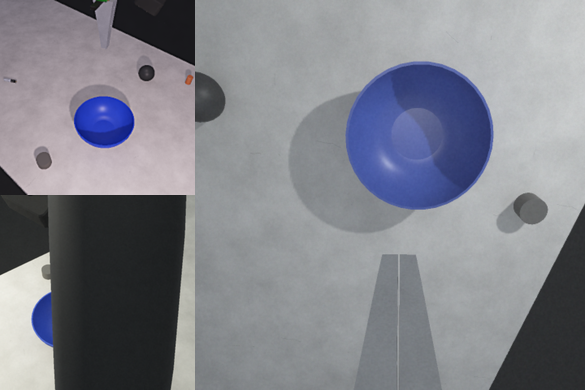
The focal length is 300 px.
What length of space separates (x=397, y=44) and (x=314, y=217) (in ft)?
0.842

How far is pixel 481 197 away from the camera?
1.373 ft

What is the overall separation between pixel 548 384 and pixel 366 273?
1.748 metres

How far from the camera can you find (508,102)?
37.4 centimetres

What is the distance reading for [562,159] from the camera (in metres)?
0.396

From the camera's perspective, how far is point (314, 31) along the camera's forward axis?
0.355 m

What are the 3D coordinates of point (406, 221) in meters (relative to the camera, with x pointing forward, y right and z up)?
(0.435, 0.025, -0.039)

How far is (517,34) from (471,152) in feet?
0.482

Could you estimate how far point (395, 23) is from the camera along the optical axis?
349 mm

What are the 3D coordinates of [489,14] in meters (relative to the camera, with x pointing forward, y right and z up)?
(0.341, 0.116, 0.209)

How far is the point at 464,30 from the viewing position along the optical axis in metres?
0.348

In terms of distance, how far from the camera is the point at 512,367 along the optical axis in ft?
5.225

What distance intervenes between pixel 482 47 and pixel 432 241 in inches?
10.53

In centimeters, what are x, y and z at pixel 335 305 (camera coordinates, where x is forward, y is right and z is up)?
(49.1, -8.8, -18.1)

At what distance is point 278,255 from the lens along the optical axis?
46.1cm

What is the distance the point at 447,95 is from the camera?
0.357 metres

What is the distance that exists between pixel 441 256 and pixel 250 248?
11.37 inches
